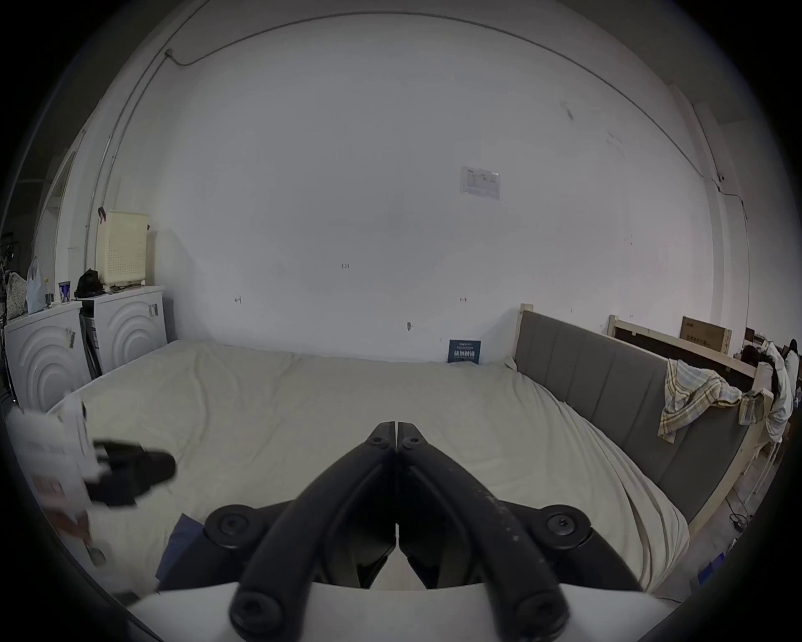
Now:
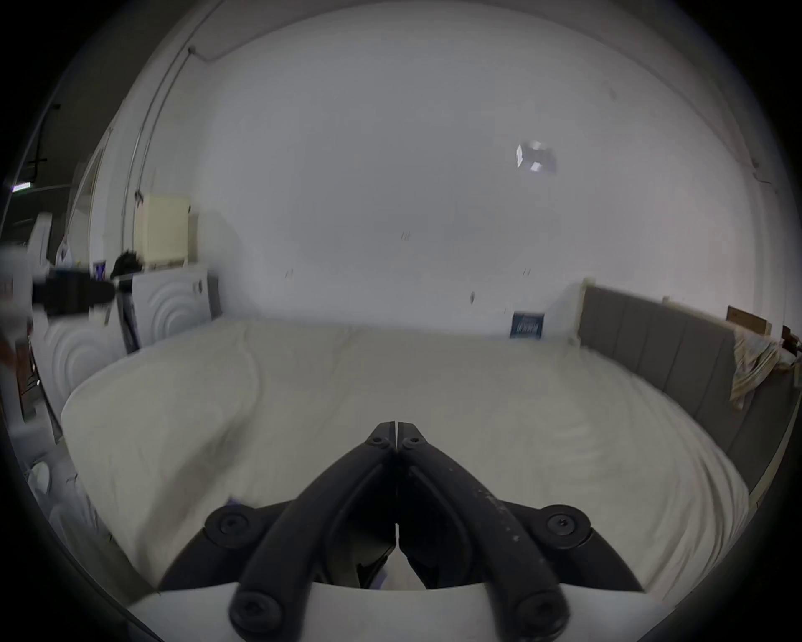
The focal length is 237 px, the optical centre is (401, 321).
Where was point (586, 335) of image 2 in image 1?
[521, 361]
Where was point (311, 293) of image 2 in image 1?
[258, 319]
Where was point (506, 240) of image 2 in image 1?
[443, 271]
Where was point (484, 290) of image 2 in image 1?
[421, 319]
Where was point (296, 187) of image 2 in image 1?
[247, 215]
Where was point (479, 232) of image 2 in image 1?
[416, 263]
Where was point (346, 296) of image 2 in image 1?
[290, 324]
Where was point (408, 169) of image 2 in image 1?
[351, 201]
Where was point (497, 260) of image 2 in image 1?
[434, 290]
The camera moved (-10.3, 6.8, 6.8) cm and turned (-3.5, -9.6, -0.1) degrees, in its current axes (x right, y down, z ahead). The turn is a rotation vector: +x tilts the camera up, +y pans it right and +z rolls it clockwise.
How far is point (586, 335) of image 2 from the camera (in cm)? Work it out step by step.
Match in image 1: (521, 361)
Lens distortion: too large to triangulate
Depth by eye ≈ 89.1 cm
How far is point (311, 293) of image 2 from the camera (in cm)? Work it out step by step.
Match in image 1: (258, 319)
Lens distortion: too large to triangulate
Depth by eye ≈ 121.2 cm
